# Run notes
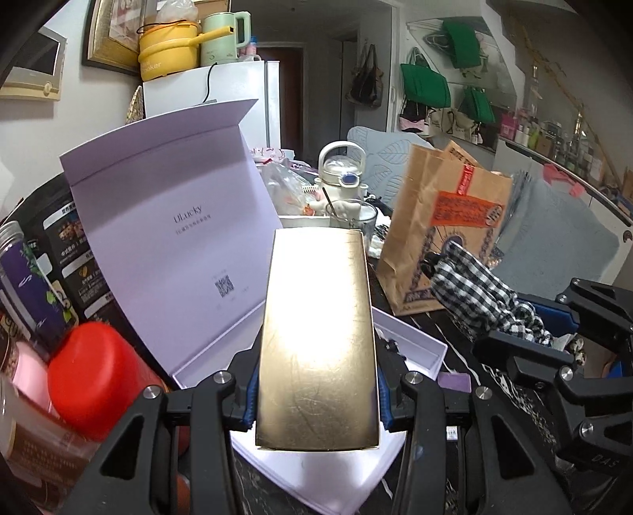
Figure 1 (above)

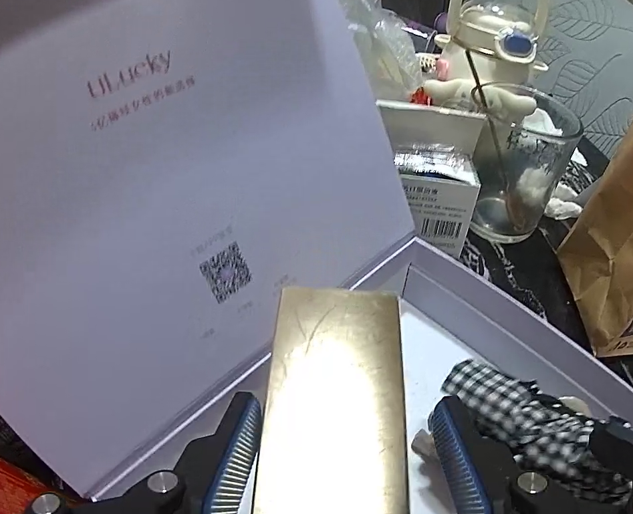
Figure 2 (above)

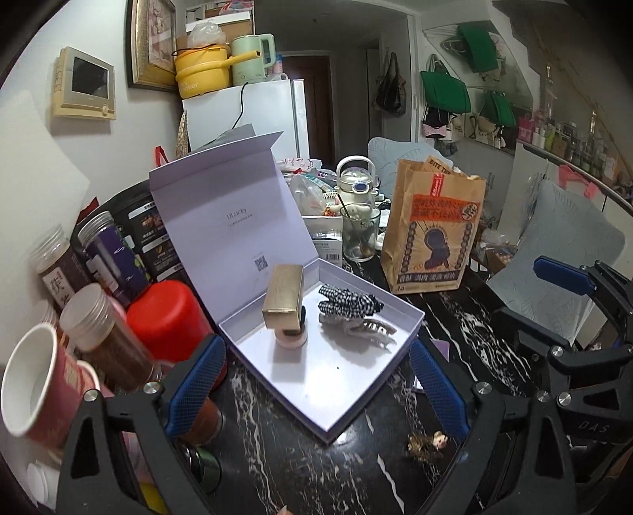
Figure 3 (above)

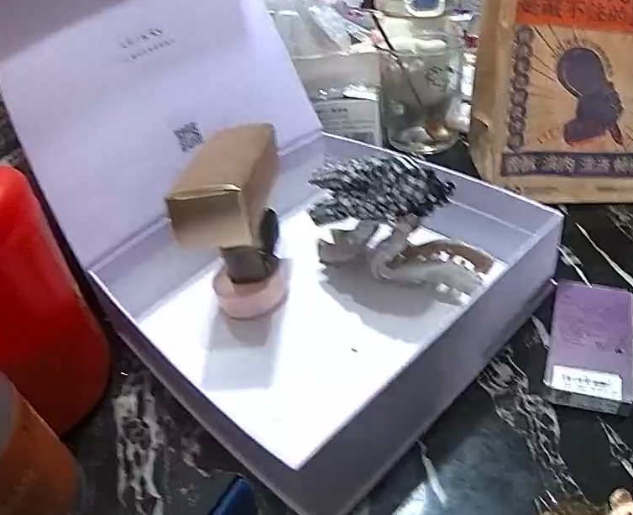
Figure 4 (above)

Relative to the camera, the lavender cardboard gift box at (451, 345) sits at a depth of 24.1 centimeters.
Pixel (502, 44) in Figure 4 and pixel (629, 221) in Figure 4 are 18.1 centimeters apart.
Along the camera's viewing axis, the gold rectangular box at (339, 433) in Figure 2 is 11.2 centimeters out.
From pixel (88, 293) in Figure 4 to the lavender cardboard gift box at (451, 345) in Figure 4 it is 26.7 centimeters.
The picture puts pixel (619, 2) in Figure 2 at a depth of 41.9 centimeters.
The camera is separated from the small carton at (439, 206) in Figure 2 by 26.8 centimeters.
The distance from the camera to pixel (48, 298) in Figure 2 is 12.4 centimeters.
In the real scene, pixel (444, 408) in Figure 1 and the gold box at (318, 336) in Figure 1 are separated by 5.3 centimeters, point to point.
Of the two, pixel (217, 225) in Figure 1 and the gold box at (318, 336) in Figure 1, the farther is pixel (217, 225) in Figure 1.
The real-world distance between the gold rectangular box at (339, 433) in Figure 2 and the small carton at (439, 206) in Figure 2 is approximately 19.4 centimeters.
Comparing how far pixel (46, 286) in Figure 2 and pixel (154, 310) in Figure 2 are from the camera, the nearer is pixel (46, 286) in Figure 2.
